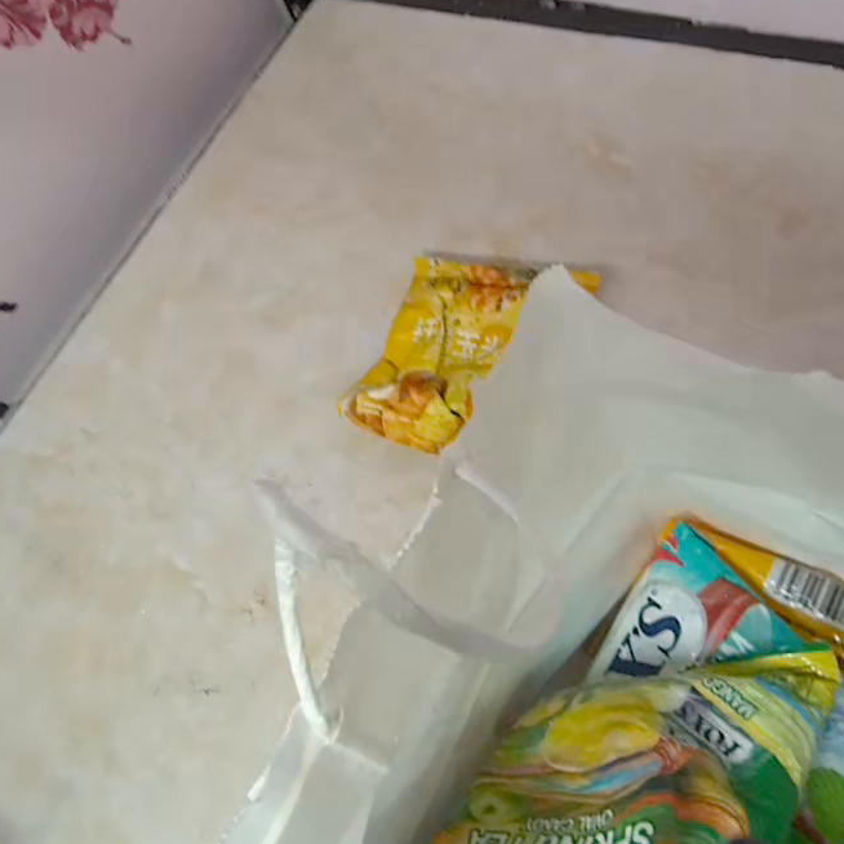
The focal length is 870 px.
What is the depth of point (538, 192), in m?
0.607
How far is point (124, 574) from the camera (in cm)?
58.5
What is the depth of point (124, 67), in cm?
75.8
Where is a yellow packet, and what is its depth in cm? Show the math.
Location: (442, 354)
Opposite edges: (391, 441), (483, 262)
Apparent span = √((483 − 391)² + (441 − 262)²) = 201 px
Physical span ≈ 12.9 cm
Depth = focal length × physical span ÷ apparent span = 870 × 12.9 ÷ 201 = 55.8 cm
